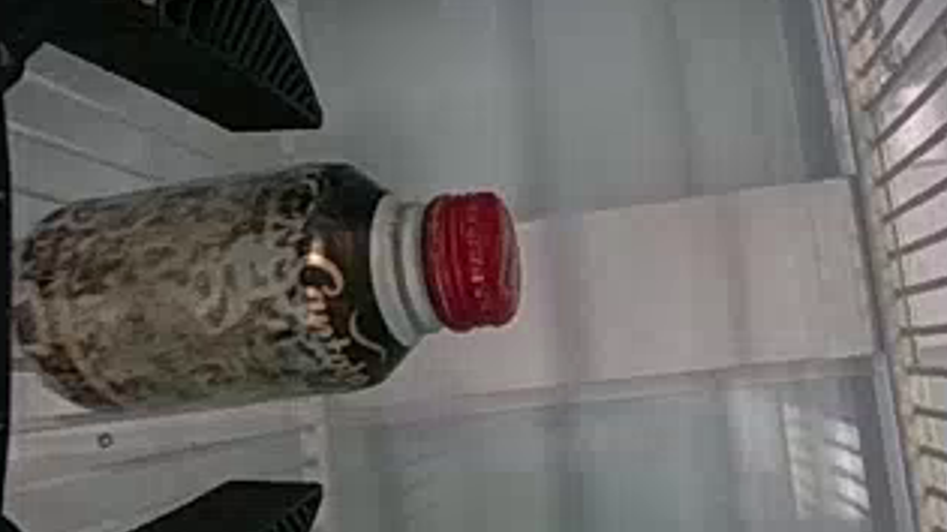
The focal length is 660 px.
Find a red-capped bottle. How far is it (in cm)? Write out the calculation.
Position in the image: (211, 290)
Edges: (252, 173), (280, 397)
Size in pixels = sqrt((280 - 252)^2 + (397 - 173)^2) = 226 px
Physical size ≈ 6.0 cm
Distance = focal length * physical size / size in pixels = 660 * 6.0 / 226 = 17.5 cm
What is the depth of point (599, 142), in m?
0.333
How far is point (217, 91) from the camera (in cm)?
14.5
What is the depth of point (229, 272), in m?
0.159
